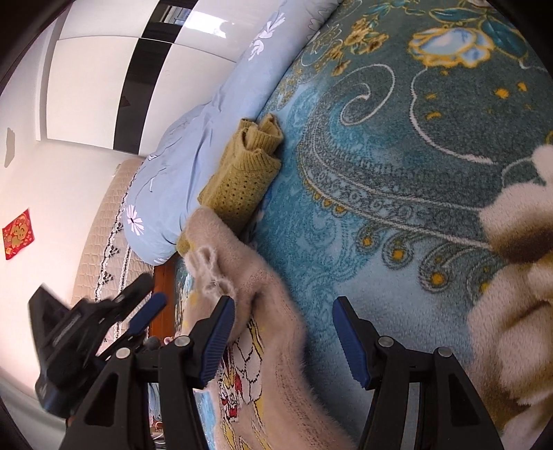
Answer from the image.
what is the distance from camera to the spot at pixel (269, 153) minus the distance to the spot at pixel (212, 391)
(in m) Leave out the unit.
-0.044
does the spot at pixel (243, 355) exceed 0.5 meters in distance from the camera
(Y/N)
N.
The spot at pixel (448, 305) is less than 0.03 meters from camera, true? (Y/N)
N.
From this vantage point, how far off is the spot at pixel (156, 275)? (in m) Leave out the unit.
0.996
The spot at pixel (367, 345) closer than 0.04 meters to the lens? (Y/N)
N.
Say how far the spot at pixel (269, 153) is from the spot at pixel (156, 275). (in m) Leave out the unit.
1.025
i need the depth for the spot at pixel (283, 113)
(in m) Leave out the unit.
0.288
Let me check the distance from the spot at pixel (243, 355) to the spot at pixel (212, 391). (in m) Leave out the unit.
0.175
